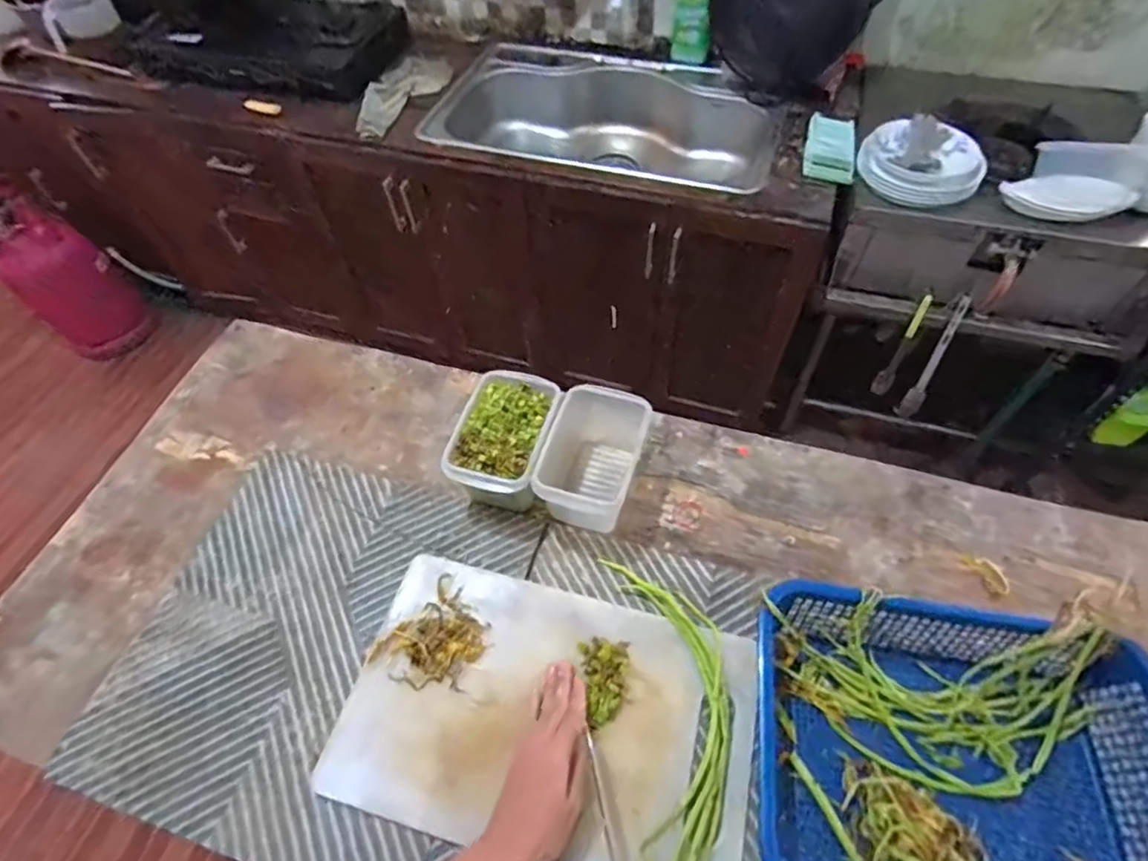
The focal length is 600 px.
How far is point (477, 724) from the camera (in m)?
0.585
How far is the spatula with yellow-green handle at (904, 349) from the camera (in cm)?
127.5
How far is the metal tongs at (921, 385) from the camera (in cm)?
125.7
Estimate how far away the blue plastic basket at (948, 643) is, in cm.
51.4
